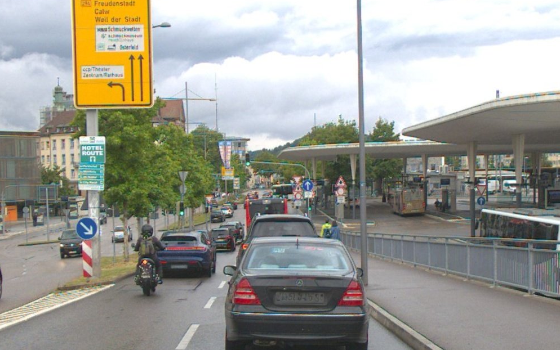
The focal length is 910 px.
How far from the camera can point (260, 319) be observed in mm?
9782

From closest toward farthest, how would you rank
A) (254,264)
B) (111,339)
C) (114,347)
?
(254,264)
(114,347)
(111,339)

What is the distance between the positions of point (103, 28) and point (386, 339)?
56.1 feet

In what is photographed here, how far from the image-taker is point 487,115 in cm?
4298

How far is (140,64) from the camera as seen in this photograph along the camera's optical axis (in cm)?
2686

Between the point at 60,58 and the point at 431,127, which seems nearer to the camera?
the point at 60,58

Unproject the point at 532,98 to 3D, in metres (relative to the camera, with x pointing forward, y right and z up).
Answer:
(37.08, 10.27, 2.96)

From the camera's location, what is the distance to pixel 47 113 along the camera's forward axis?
1041 inches

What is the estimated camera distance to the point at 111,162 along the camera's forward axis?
120ft

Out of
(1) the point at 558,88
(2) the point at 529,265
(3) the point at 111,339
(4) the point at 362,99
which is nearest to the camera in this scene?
(3) the point at 111,339

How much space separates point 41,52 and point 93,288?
7.21 metres

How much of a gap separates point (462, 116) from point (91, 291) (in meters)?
27.6

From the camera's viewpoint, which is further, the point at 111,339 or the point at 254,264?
the point at 111,339

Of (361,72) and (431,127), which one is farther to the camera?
(431,127)

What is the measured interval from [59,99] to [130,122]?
9739 mm

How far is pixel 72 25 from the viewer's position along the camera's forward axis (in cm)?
2866

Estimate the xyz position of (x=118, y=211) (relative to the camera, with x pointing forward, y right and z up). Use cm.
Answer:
(3957, -704, -154)

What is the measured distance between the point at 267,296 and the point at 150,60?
59.2ft

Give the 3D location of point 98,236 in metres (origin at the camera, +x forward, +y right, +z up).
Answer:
(25.01, -5.00, -1.62)

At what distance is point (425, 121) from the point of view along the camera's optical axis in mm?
57539

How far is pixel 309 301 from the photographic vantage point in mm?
9803

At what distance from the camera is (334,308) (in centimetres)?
981

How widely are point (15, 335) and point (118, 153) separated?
24251 mm
